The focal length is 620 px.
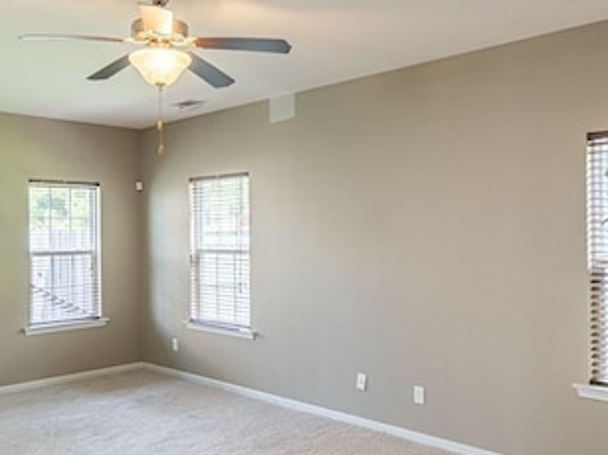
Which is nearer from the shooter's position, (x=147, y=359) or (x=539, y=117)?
(x=539, y=117)

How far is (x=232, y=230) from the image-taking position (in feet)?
19.0

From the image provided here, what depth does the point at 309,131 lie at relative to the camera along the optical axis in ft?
16.7

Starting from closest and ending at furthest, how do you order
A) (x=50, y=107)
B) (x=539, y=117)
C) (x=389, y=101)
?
(x=539, y=117)
(x=389, y=101)
(x=50, y=107)

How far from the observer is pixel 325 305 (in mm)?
4982

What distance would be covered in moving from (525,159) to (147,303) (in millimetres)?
4248

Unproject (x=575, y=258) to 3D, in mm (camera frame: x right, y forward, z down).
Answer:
(1543, 3717, 175)

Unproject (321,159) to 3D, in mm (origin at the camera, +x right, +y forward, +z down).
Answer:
(129, 5011, -548)

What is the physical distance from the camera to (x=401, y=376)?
4.52 m

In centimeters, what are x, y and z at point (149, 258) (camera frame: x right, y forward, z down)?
(-167, 658, 33)

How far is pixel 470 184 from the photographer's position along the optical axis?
4.15 metres

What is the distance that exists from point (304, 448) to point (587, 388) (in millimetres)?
1800

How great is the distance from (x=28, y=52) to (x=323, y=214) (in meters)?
2.44

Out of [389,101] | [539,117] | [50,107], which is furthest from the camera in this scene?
[50,107]

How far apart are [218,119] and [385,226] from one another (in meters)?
2.10

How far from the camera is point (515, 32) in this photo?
377 centimetres

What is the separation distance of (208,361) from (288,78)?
283 cm

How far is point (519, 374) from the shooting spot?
12.9 ft

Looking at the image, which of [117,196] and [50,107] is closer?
[50,107]

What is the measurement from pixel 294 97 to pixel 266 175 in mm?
712

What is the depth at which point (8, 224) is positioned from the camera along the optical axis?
5621mm

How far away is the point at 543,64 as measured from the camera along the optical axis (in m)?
3.82

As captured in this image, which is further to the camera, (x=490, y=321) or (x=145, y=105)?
(x=145, y=105)
